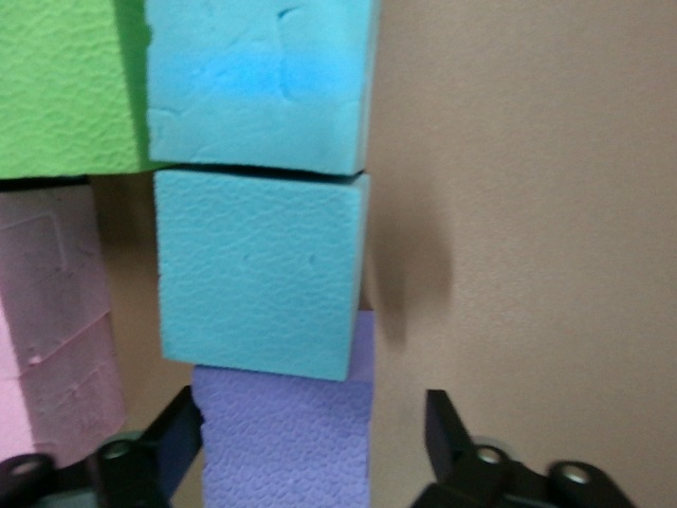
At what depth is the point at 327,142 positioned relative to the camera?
0.355 ft

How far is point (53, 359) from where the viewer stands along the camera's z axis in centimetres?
15.4

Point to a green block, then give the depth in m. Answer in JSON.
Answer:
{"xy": [63, 86], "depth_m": 0.111}

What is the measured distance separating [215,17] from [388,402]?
166mm

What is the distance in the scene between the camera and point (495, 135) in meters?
0.158

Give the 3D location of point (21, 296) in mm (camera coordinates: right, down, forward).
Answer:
(-108, 13, 137)

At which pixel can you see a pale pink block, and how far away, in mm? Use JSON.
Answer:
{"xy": [49, 316], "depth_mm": 150}

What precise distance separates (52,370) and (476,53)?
19.9 cm

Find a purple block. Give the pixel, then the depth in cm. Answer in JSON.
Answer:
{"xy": [286, 446], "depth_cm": 13.7}

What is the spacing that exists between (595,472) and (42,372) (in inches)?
6.99

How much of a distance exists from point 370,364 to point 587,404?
0.115 metres

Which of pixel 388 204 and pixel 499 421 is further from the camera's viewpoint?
pixel 499 421

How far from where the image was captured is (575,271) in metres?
0.169

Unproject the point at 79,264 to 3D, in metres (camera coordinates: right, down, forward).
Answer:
(-0.110, 0.002, 0.171)

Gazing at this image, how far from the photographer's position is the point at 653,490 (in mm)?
192

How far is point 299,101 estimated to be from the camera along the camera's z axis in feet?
0.349

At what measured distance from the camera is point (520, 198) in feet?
0.536

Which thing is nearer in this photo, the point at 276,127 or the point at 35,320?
the point at 276,127

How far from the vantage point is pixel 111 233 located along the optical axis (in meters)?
0.184

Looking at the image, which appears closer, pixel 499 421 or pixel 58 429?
pixel 58 429
